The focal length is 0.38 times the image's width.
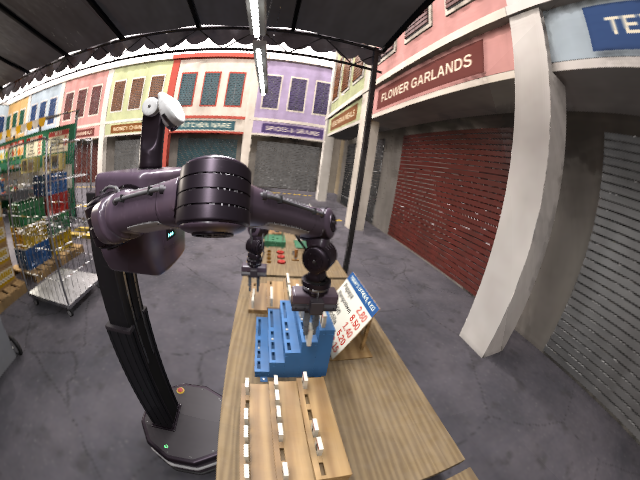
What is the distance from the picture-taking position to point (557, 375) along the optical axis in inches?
55.72

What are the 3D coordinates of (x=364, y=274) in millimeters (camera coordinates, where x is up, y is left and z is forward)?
(-517, -667, 3604)

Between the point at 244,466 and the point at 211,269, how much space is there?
3.012 meters

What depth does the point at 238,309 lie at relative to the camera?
105.3 cm

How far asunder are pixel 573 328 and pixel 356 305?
2686mm

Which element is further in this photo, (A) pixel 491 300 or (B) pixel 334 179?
(B) pixel 334 179

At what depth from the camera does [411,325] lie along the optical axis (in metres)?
2.416

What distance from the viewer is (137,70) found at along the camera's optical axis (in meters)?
8.607

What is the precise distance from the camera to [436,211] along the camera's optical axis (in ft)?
13.702

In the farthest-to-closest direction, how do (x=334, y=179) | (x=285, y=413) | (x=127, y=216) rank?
1. (x=334, y=179)
2. (x=285, y=413)
3. (x=127, y=216)

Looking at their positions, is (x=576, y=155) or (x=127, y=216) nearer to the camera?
(x=127, y=216)

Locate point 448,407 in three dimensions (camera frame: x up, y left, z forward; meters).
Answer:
(-1.249, -0.958, 1.350)

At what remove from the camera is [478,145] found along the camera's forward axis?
306.6 cm

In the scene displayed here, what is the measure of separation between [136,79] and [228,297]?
14.576 m

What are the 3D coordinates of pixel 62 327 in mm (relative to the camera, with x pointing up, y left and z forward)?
(-824, 2424, 1269)

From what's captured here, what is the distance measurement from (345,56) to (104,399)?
3.957 meters

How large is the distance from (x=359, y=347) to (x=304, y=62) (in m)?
13.438

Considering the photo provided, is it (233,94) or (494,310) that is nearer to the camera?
(494,310)

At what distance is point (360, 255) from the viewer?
4400 mm

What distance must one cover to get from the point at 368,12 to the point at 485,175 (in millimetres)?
2711

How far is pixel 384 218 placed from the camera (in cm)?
635.9

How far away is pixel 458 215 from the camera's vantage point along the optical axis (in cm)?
358.8

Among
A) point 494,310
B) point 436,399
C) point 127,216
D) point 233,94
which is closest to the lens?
point 127,216
